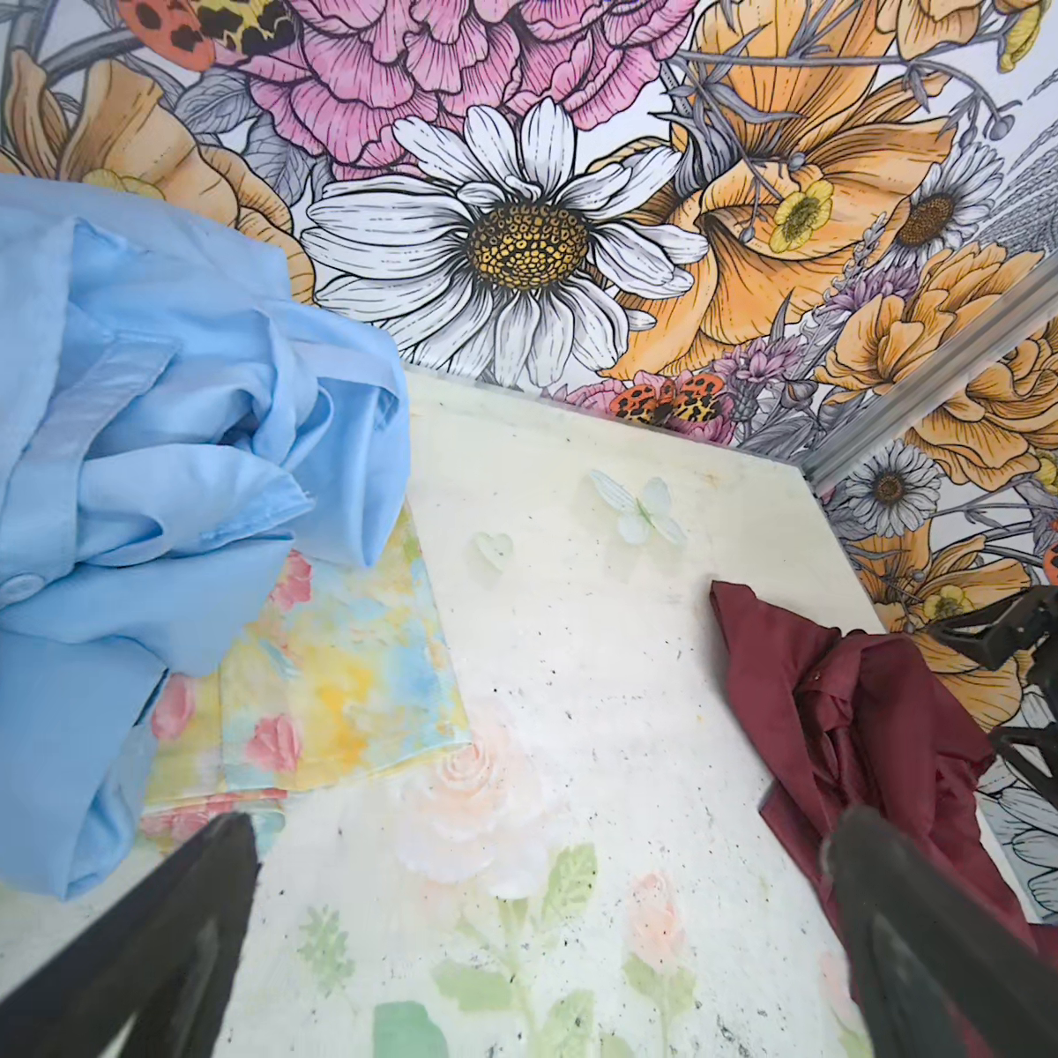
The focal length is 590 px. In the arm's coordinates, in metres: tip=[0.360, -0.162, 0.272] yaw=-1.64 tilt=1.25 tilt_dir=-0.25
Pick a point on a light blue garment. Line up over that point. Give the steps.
Light blue garment: at (48, 424)
Spot straight below the gripper: (258, 1006)
Error right in the image ≈ -0.136 m
Error up in the image ≈ 0.136 m
Image right, in the arm's axes = (cos(yaw), sin(yaw)) = (cos(-1.64), sin(-1.64)) = (-0.069, -0.998)
Image up, in the arm's axes = (-sin(yaw), cos(yaw)) = (0.998, -0.069)
Move = error right × image right + error up × image up = -0.136 × (-0.069, -0.998) + 0.136 × (0.998, -0.069) = (0.145, 0.126) m
Target = tip + move = (0.360, -0.162) + (0.145, 0.126) = (0.505, -0.036) m
Length of the move = √(0.145² + 0.126²) = 0.192 m
Lined up already (within 0.02 m)? 0.192 ≥ 0.02, so no
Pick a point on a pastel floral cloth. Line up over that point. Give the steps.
Pastel floral cloth: at (331, 699)
Spot straight below the gripper: (258, 1006)
Error right in the image ≈ -0.002 m
Error up in the image ≈ 0.129 m
Image right, in the arm's axes = (cos(yaw), sin(yaw)) = (cos(-1.64), sin(-1.64)) = (-0.069, -0.998)
Image up, in the arm's axes = (-sin(yaw), cos(yaw)) = (0.998, -0.069)
Move = error right × image right + error up × image up = -0.002 × (-0.069, -0.998) + 0.129 × (0.998, -0.069) = (0.129, -0.007) m
Target = tip + move = (0.360, -0.162) + (0.129, -0.007) = (0.489, -0.169) m
Length of the move = √(0.129² + (-0.007)²) = 0.129 m
Lined up already (within 0.02 m)? 0.129 ≥ 0.02, so no
